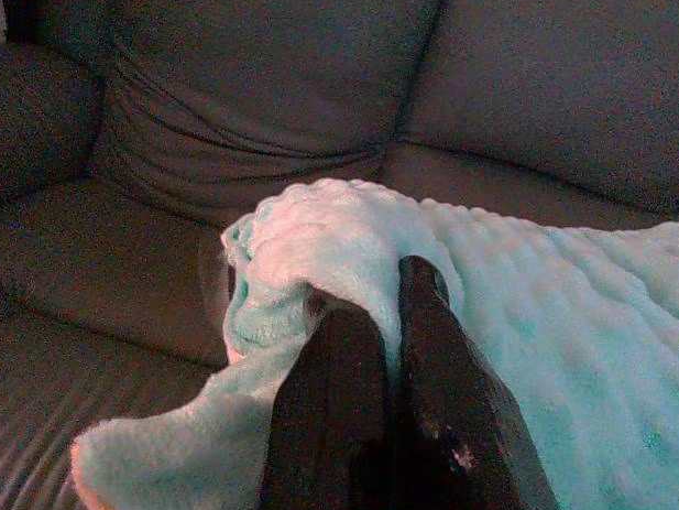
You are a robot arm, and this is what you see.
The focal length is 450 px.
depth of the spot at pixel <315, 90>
60.3 centimetres
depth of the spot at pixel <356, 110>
62.8 centimetres
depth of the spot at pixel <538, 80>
61.1 centimetres
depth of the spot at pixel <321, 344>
7.0 centimetres
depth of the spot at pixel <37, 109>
55.4 centimetres
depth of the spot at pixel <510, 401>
6.5 centimetres
